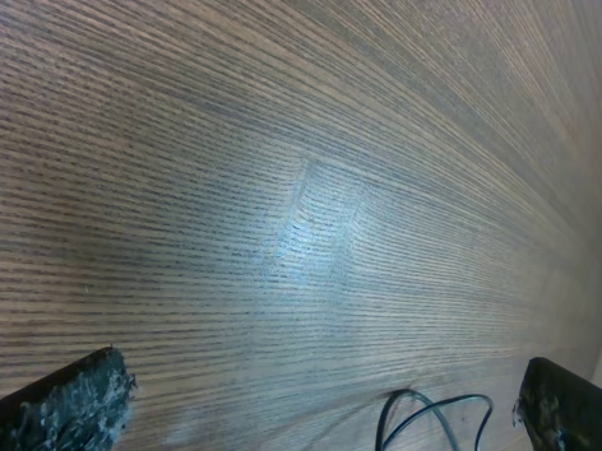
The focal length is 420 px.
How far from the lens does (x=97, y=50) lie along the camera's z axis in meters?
0.108

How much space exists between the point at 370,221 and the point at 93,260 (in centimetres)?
12.0

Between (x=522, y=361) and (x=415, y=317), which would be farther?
(x=522, y=361)

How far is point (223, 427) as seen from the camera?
16.7cm

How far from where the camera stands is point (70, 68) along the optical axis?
0.346 feet

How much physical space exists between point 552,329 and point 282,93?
48.6 cm

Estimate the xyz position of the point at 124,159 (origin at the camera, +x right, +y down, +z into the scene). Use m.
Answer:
(-0.049, -0.018, 0.119)

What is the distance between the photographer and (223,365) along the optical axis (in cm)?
15.9

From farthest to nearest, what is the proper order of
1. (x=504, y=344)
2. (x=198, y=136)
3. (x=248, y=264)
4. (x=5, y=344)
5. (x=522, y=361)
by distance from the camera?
(x=522, y=361) → (x=504, y=344) → (x=248, y=264) → (x=198, y=136) → (x=5, y=344)

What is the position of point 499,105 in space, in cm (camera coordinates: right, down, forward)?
(12.6, -7.7, 25.4)

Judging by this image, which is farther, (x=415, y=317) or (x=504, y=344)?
(x=504, y=344)

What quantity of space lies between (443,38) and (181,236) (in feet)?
0.520

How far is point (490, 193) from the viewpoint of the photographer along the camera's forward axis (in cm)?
27.6

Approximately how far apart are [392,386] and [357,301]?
0.265 ft

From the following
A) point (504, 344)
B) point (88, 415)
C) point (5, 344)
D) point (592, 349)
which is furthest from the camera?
point (592, 349)

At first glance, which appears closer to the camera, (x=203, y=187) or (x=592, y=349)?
(x=203, y=187)

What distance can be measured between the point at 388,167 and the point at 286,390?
11.3 cm

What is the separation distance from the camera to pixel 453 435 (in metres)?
0.339

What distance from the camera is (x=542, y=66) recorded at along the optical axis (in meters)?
0.285

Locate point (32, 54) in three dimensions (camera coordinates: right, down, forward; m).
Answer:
(-0.062, -0.040, 0.100)

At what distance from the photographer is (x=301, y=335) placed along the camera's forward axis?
0.604 feet

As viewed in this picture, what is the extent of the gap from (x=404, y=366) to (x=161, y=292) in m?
0.175

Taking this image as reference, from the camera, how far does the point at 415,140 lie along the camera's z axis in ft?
0.673
